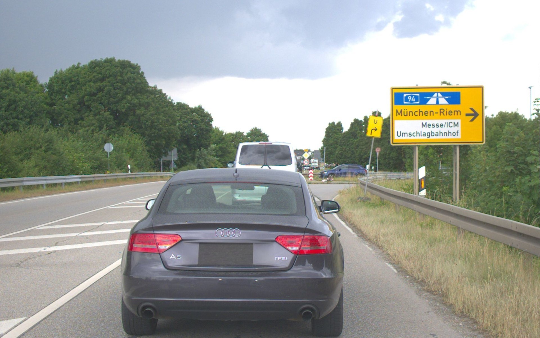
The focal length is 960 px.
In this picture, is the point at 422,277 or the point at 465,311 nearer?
the point at 465,311

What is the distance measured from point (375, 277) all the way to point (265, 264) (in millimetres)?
5329

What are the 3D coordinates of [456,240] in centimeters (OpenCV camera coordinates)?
(280, 110, 1436)

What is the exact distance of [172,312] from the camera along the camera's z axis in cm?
695

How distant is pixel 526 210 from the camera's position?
58.6 ft

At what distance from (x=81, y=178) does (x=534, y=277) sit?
129ft

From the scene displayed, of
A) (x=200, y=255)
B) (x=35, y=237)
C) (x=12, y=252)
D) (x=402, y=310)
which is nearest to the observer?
(x=200, y=255)

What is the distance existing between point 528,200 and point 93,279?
9.31m

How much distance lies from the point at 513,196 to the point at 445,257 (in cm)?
671

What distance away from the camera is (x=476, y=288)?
9869 mm

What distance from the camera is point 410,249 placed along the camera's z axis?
46.6 ft

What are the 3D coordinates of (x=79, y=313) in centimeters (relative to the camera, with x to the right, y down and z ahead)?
(-181, 142, 928)

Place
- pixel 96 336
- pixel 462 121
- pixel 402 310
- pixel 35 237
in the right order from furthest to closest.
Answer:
pixel 462 121 → pixel 35 237 → pixel 402 310 → pixel 96 336

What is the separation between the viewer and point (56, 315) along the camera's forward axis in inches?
361

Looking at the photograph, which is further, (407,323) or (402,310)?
(402,310)

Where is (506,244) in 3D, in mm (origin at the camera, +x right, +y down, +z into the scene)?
(2924, 963, 11829)

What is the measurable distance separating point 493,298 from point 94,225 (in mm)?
13307

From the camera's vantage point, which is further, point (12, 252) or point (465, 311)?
point (12, 252)

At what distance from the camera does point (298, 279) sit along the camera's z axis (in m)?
7.02

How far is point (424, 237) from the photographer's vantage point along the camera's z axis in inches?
614

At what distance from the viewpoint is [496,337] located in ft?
26.4

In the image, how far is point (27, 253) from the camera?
48.7ft

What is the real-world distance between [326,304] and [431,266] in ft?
17.8
